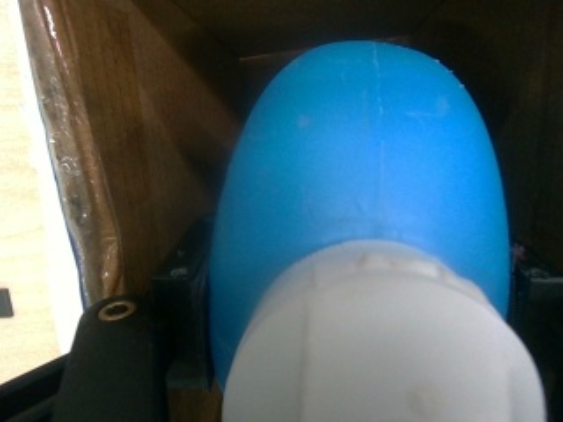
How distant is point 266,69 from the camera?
0.707ft

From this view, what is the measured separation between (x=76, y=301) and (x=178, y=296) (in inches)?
9.19

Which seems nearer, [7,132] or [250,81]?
[250,81]

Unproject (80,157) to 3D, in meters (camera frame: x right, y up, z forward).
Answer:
(-0.034, 0.009, 0.067)

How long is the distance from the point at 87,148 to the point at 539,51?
10.0cm

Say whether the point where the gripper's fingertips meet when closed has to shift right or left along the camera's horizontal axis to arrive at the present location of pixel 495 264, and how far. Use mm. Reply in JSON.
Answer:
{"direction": "right", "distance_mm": 27}

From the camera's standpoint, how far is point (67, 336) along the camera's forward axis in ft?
0.91

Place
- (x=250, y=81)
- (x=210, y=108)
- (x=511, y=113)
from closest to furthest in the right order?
(x=511, y=113) < (x=210, y=108) < (x=250, y=81)

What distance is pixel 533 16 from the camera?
0.09 metres

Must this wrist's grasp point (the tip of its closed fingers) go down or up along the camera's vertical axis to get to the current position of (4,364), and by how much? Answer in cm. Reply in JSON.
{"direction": "down", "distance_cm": 10.5}

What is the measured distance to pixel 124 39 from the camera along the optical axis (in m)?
0.07

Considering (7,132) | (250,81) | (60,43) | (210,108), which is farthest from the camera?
(7,132)

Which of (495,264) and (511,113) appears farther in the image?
(511,113)

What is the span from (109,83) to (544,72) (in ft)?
0.30

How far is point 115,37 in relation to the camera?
0.08 m

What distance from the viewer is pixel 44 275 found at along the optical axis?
0.27m

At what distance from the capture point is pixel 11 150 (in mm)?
257

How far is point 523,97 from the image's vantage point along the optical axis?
0.297ft

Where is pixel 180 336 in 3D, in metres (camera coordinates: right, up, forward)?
(-0.020, -0.025, 0.076)

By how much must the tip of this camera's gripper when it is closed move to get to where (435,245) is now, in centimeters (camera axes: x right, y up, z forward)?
(1.3, 0.1, -4.2)

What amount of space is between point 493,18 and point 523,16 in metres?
0.02

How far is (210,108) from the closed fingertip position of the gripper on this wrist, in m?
0.07

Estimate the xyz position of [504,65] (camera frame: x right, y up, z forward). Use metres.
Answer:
(0.062, 0.041, 0.103)

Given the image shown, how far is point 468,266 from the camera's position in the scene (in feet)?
0.24

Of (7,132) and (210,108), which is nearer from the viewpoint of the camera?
(210,108)
